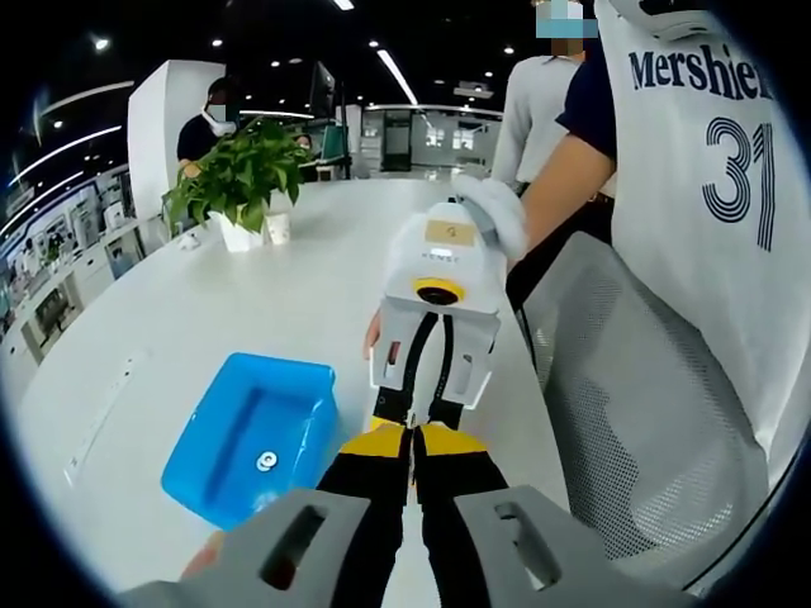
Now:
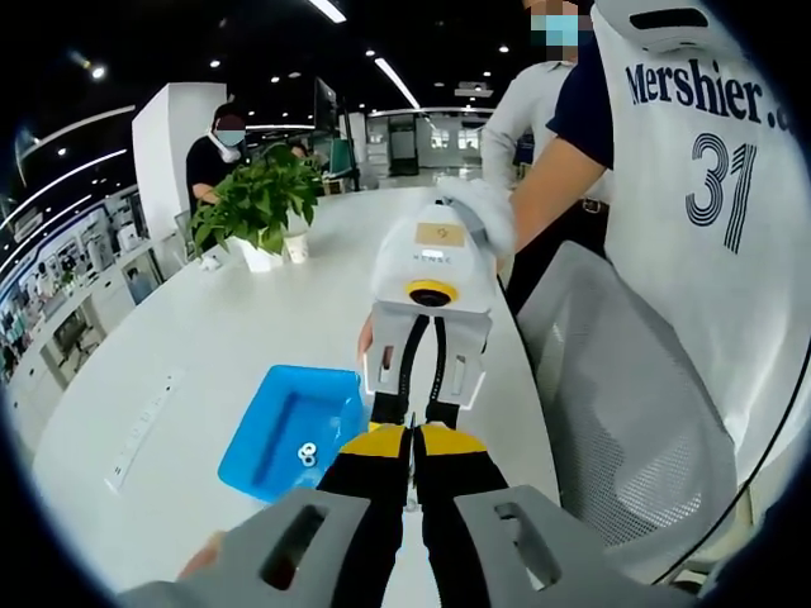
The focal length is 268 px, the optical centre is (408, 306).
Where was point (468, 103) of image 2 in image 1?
[466, 103]
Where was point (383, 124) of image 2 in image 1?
[379, 118]
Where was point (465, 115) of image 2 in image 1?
[462, 115]
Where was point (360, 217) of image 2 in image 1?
[348, 203]
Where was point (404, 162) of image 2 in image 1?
[397, 158]
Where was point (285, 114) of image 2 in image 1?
[282, 101]
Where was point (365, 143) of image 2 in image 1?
[359, 136]
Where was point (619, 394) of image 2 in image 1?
[629, 396]
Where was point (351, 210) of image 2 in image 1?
[340, 198]
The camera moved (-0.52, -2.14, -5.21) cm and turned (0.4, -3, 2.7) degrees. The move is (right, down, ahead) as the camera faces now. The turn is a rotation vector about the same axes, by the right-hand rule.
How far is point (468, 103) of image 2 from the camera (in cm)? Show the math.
In image 1: (466, 103)
Lens distortion: too large to triangulate
Depth ≈ 456.0 cm
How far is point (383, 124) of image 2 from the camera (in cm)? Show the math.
In image 1: (379, 118)
Lens distortion: too large to triangulate
Depth ≈ 492.3 cm
